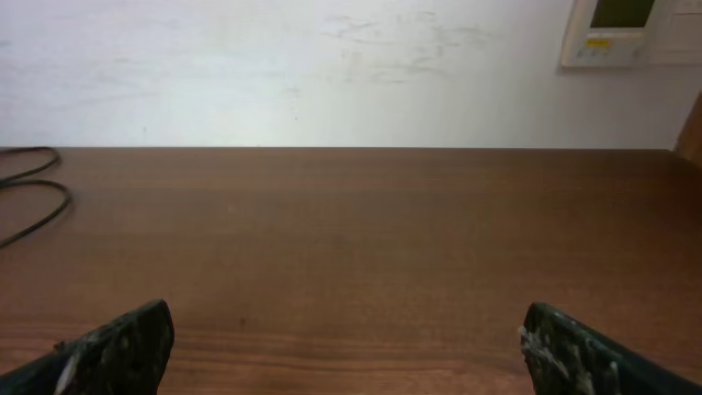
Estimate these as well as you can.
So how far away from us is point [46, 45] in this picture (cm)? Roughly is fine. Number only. 55
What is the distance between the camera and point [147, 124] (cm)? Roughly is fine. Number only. 61
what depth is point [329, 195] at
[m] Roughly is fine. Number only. 0.49
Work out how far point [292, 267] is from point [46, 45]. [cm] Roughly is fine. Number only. 54
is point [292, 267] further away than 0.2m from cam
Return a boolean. True
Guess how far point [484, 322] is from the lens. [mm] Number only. 305
